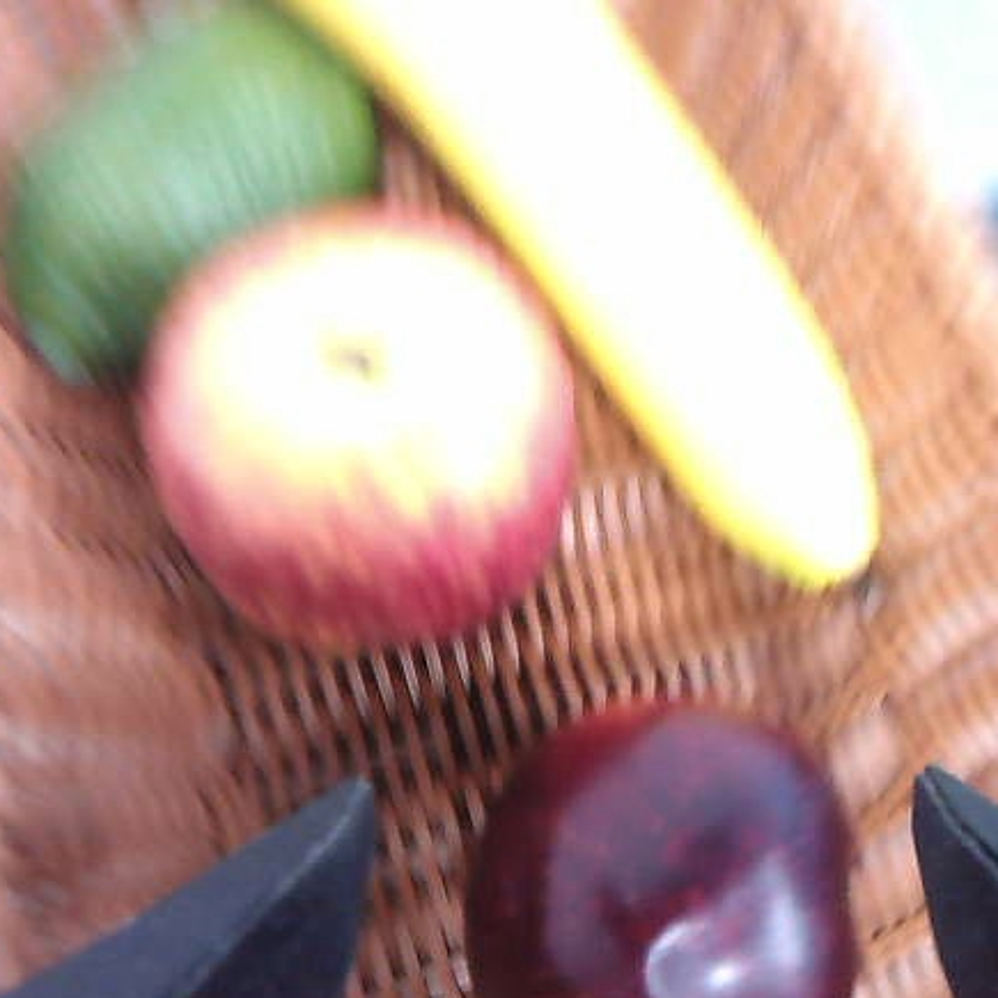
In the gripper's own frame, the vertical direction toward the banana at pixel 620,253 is up.
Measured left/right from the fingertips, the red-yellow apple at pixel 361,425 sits 4.3 cm to the left.
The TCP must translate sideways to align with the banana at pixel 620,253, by 0.6 cm to the left.
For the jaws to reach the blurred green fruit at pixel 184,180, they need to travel 8.2 cm to the left, 6.8 cm up and 9.0 cm forward.
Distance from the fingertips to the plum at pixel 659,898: 2.4 cm.
